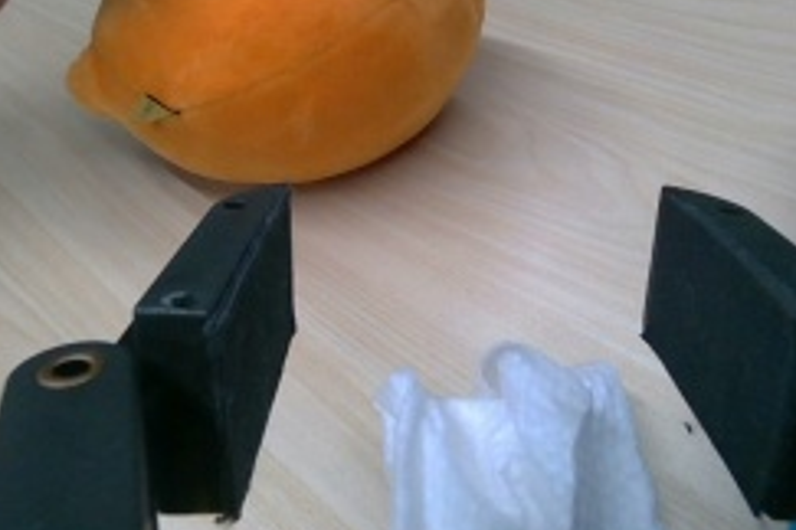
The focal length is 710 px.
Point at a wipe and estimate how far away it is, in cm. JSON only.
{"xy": [522, 482], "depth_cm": 14.6}
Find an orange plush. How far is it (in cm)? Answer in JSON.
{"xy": [280, 53], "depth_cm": 21.3}
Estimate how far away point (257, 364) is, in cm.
8.1
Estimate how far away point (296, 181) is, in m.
0.250
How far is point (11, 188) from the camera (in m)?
0.309
